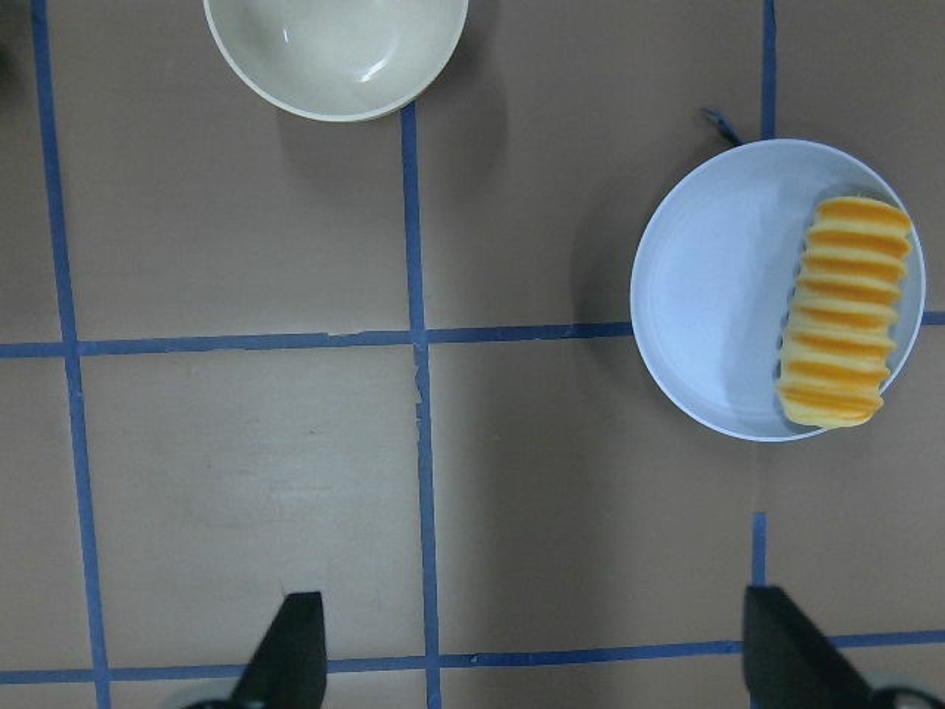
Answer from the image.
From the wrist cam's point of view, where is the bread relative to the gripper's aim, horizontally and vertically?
Right: 21.5 cm, up: 3.3 cm
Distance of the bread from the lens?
43.5 cm
